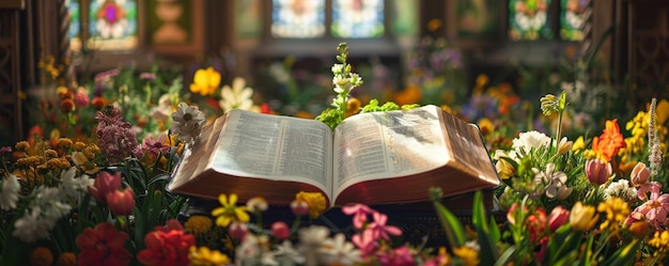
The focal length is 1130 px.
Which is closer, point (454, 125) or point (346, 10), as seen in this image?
point (454, 125)

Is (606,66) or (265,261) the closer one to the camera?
(265,261)

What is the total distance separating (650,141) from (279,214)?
730 mm

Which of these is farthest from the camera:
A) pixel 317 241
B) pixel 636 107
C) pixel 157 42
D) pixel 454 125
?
pixel 157 42

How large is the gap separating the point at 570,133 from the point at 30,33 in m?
1.50

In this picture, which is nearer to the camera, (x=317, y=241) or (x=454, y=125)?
(x=317, y=241)

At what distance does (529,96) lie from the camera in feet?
18.6

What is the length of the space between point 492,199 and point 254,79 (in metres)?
5.66

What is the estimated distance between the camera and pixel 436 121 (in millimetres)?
1879

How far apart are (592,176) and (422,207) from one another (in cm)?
28

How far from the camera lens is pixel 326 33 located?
802 centimetres

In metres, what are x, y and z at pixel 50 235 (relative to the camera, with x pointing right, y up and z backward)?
(-0.41, -0.15, -1.65)

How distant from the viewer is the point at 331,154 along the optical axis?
186cm

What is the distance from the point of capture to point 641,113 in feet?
7.59

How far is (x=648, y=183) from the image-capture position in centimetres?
188

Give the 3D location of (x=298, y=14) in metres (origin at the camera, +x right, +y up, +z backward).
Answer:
(-0.25, 0.84, -8.01)

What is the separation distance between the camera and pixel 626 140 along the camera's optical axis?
2381 mm

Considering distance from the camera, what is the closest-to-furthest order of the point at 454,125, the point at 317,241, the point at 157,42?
the point at 317,241
the point at 454,125
the point at 157,42

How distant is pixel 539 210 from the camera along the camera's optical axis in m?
1.59

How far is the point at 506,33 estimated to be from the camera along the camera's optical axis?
7.59 metres

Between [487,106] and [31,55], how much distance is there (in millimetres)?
2183

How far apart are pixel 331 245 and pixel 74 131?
6.42 feet

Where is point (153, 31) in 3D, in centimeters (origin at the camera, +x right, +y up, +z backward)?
(-110, 61, -686)
